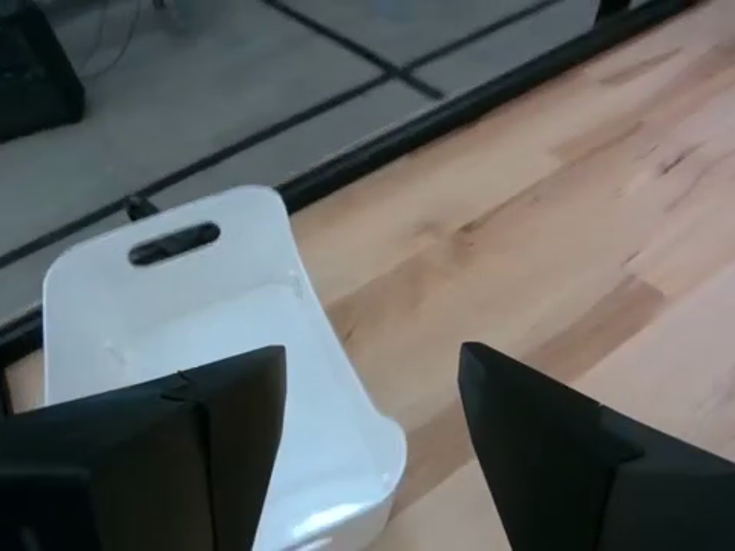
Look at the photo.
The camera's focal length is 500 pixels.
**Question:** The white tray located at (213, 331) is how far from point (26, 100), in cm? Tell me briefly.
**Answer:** Measured in 3D, the distance from point (26, 100) to the white tray located at (213, 331) is 235.7 centimetres.

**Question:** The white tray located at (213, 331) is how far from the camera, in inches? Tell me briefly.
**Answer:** The white tray located at (213, 331) has a depth from the camera of 12.9 inches.

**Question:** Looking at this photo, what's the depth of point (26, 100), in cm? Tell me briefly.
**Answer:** In camera coordinates, point (26, 100) has a depth of 204.9 centimetres.

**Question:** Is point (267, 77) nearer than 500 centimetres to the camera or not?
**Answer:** Yes

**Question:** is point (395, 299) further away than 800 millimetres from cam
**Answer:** No

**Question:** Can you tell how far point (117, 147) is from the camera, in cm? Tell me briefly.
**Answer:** Point (117, 147) lies at roughly 201.1 centimetres from the camera.

